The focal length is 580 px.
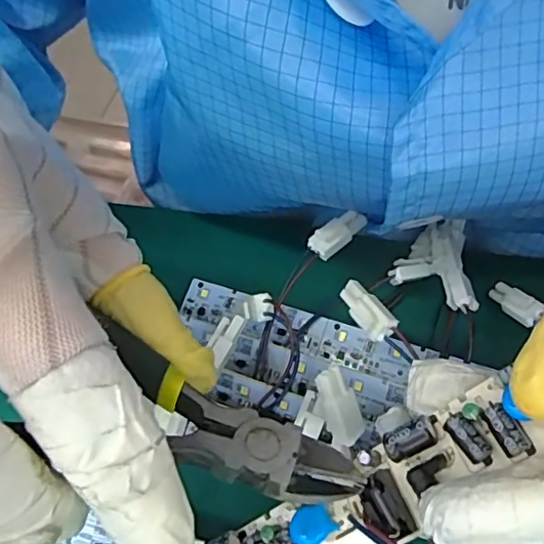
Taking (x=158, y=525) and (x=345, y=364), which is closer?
(x=158, y=525)

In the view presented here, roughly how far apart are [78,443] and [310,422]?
101mm

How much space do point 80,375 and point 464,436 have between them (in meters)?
0.085

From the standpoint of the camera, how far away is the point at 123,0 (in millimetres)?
279

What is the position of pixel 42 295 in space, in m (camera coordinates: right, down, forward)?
(-0.042, 0.005, 0.114)

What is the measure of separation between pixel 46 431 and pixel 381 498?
0.252 ft

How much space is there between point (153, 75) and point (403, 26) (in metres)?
0.165

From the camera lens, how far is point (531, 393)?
11.4 cm

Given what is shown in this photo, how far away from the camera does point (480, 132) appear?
19.7 centimetres

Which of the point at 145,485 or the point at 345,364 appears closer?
the point at 145,485

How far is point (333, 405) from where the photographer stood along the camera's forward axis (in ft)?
0.584

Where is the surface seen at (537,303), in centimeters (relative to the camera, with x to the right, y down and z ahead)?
(10.9, 1.3, 22.4)

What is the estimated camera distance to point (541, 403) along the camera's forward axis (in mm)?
113

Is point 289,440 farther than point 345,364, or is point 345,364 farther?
point 345,364

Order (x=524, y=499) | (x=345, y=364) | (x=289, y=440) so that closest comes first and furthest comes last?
(x=524, y=499) < (x=289, y=440) < (x=345, y=364)

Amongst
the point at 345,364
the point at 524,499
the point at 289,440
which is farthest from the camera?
the point at 345,364

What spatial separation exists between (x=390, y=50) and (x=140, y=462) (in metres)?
0.134

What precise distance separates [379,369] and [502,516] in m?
0.121

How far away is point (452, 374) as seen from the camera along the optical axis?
0.148 meters

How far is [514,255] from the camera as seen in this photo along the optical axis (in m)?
0.272

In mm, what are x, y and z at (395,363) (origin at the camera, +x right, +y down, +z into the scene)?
(51, 37, 230)

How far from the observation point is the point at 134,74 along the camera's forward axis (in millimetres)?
297

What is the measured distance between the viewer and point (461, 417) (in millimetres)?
133
